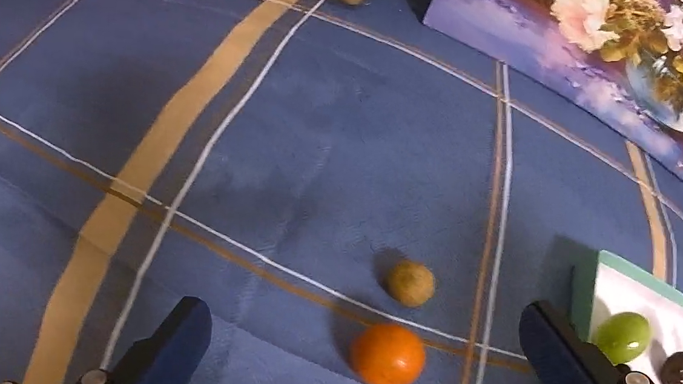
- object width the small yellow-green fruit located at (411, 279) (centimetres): 2.6
